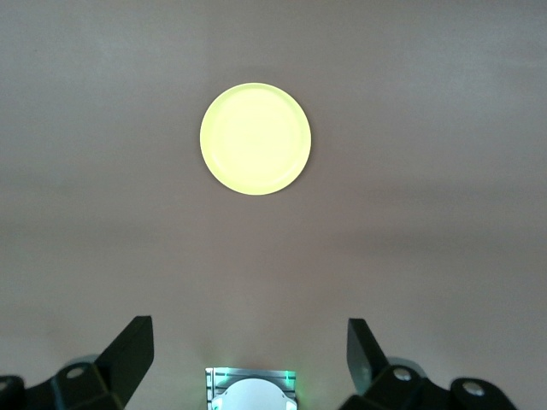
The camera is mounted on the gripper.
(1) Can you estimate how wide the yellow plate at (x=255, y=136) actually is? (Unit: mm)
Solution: About 185 mm
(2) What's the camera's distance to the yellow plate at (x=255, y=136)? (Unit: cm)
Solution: About 56.4 cm
